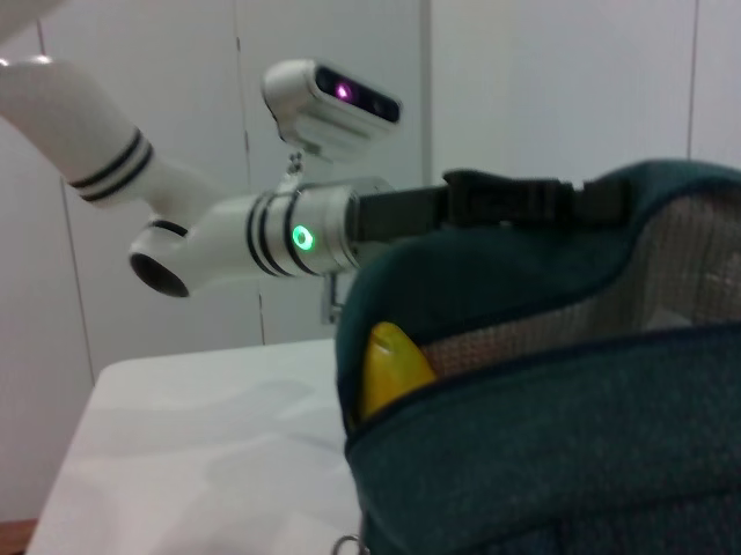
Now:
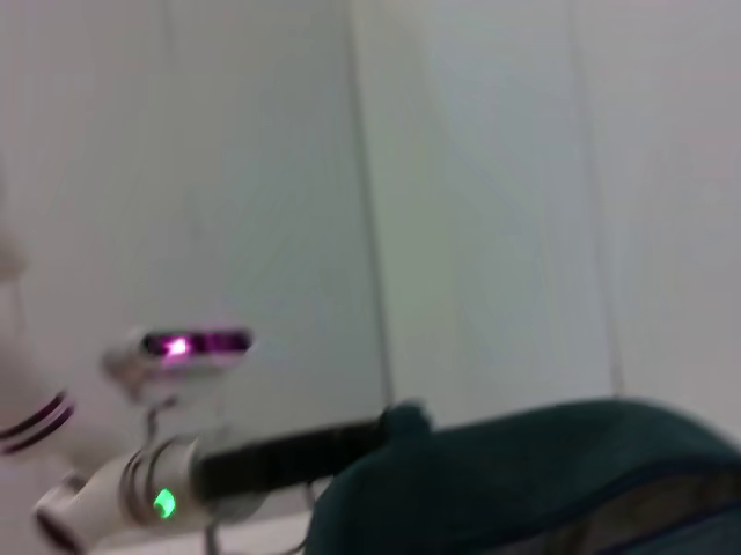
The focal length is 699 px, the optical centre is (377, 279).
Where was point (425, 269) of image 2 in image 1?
[481, 90]
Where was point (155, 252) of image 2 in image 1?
[190, 55]
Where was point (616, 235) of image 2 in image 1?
[718, 44]
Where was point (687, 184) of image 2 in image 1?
out of view
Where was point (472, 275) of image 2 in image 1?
[535, 96]
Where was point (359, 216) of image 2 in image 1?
[412, 27]
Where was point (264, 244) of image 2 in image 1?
[306, 54]
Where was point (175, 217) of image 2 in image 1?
[211, 17]
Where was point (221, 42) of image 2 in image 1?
out of view
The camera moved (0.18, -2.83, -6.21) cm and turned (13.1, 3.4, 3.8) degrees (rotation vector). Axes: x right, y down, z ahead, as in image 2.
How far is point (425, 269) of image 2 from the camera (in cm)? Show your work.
In image 1: (481, 90)
Lens distortion: small
Corrected for the turn = (481, 90) rotated by (-13.1, -3.4, -3.8) degrees = (429, 250)
Parallax in y = 250 - 269 = -19 px
Pixels from centre = 250 - 279 = -29 px
Depth = (focal length × move down - pixels from centre × move ahead) / parallax = (699 × (-2.83) - (-29) × (-6.21)) / (-19) = (-1978.17 - 180.09) / (-19) = -2158.26 / (-19) = 113.6 cm
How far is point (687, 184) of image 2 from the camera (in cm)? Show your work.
In image 1: out of view, so can't triangulate
Depth by eye ≈ 59.9 cm
